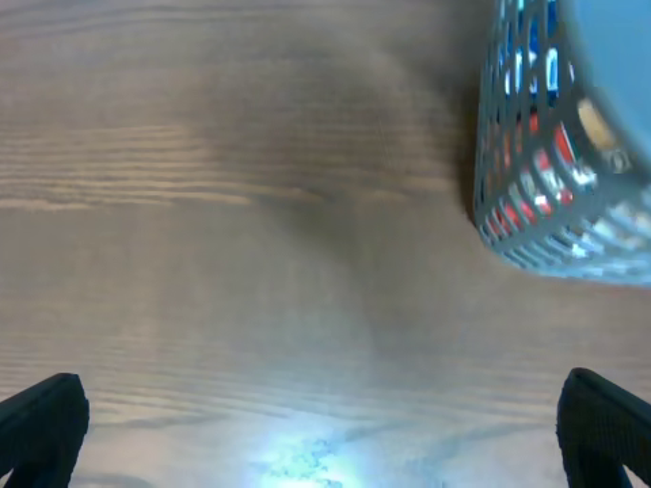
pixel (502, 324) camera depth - 360 mm
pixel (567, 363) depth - 353 mm
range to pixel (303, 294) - 372 mm
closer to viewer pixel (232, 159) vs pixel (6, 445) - Pixel (6, 445)
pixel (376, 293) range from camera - 370 mm
